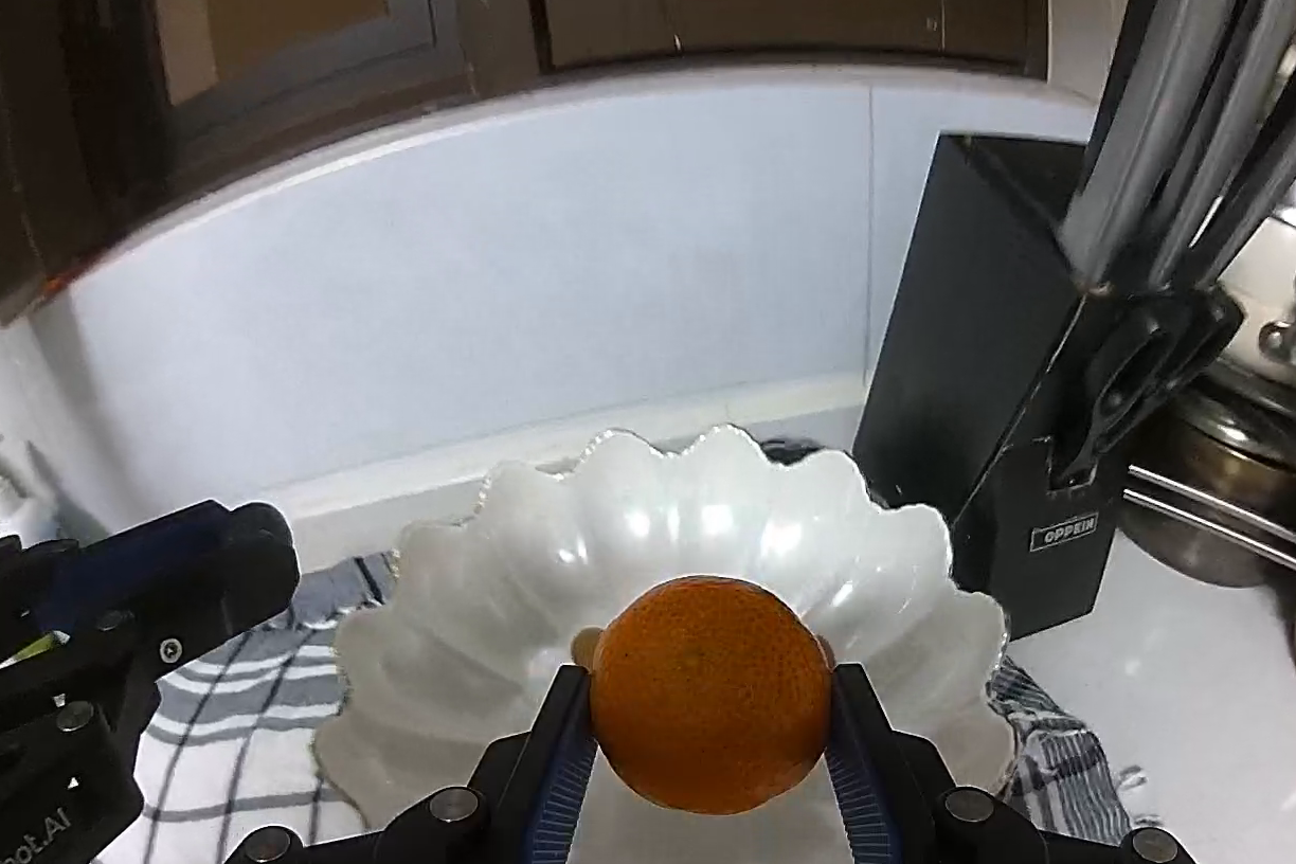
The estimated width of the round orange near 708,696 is 1.6 inches.
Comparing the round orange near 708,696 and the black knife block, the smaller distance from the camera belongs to the round orange.
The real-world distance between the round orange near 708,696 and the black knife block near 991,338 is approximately 7.6 inches.
